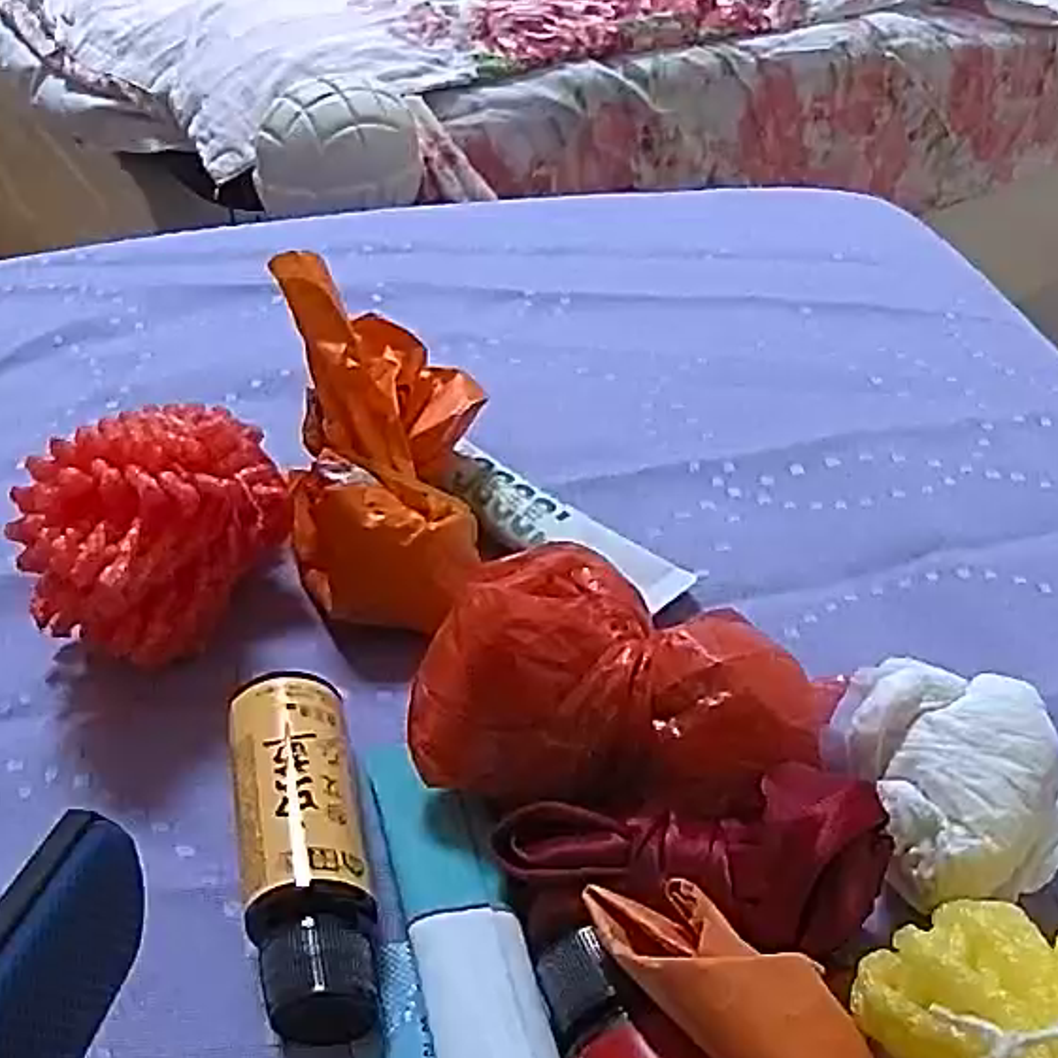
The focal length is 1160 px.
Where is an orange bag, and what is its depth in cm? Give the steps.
Location: (542, 694)
Endpoints: (417, 672), (811, 683)
Size in the image = √((811 − 417)² + (683 − 672)²) = 394 px
True size ≈ 7.1 cm
Depth = focal length × true size / size in the image = 1160 × 7.1 / 394 = 20.9 cm
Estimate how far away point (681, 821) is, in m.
0.192
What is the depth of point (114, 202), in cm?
89.2
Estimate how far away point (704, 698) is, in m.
0.204
